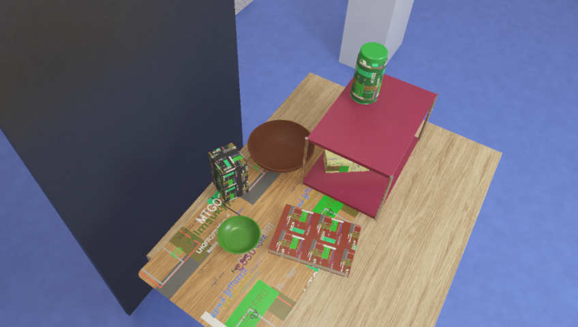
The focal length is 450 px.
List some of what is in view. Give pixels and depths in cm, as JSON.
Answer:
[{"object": "box", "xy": [229, 172], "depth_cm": 104.4}, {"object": "bowl", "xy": [279, 146], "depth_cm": 125.0}, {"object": "jar", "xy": [369, 73], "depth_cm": 103.0}, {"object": "book", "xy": [315, 240], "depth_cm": 105.3}]

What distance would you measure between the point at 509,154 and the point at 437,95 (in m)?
1.444

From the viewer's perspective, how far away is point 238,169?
1054 millimetres

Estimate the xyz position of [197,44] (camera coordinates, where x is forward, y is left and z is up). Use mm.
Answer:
(1363, 279, 362)

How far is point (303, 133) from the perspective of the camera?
1239 millimetres

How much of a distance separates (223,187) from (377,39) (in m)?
1.740

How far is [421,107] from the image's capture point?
43.96 inches

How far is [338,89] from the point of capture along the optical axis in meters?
1.411

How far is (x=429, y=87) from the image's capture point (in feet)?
8.719

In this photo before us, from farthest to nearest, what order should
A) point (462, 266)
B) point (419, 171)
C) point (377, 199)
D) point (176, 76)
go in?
point (462, 266), point (176, 76), point (419, 171), point (377, 199)

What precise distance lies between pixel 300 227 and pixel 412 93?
447 millimetres

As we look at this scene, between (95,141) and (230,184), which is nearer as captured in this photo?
(230,184)

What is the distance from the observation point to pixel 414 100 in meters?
1.131

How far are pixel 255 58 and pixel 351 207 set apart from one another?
1.825 metres

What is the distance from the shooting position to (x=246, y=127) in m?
2.399

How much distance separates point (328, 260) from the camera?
1.022 m

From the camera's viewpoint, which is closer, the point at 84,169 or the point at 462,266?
the point at 84,169

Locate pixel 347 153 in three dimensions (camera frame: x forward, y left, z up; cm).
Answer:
(101.3, -13.2, 2.2)
